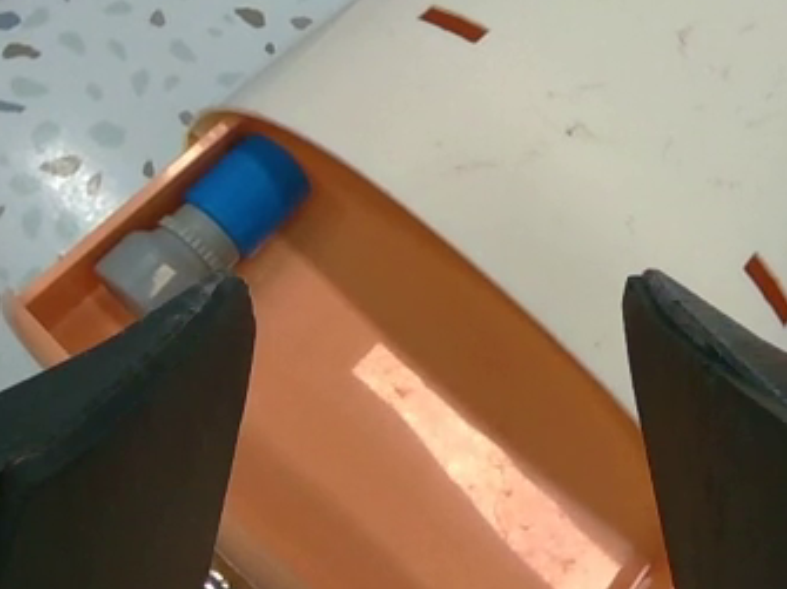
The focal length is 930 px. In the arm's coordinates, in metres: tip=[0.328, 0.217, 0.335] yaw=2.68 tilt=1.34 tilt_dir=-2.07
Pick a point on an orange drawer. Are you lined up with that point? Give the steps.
Orange drawer: pixel (449, 470)
Spot straight below the gripper: (366, 447)
Offset right in the image: about 0.025 m
Offset up in the image: about -0.005 m
Image right, in the arm's axes = (cos(yaw), sin(yaw)) = (cos(2.68), sin(2.68)) = (-0.895, 0.445)
Image up, in the arm's axes = (-sin(yaw), cos(yaw)) = (-0.445, -0.895)
Move = offset right * image right + offset up * image up = 0.025 * (-0.895, 0.445) + (-0.005) * (-0.445, -0.895) = (-0.020, 0.016) m
Target = tip + move = (0.328, 0.217) + (-0.020, 0.016) = (0.308, 0.233) m
Distance to move = sqrt((-0.020)^2 + 0.016^2) = 0.026 m
Lined up (within 0.02 m)? 0.026 >= 0.02, so no
